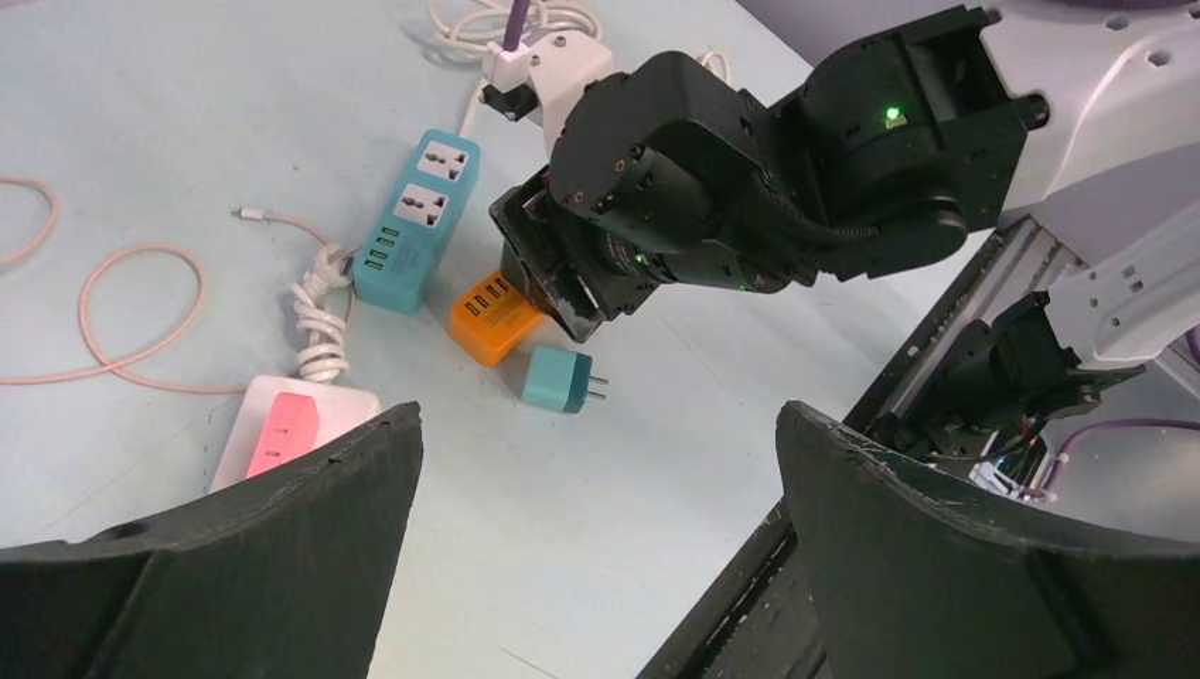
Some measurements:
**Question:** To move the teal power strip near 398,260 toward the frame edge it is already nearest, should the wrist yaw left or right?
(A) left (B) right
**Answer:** (B) right

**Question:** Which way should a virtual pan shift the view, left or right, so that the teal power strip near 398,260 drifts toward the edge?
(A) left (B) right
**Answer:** (B) right

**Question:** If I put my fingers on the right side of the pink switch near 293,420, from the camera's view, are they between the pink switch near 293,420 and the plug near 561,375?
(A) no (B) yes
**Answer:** (B) yes

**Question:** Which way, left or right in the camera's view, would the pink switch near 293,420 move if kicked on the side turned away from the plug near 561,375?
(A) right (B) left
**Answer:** (A) right

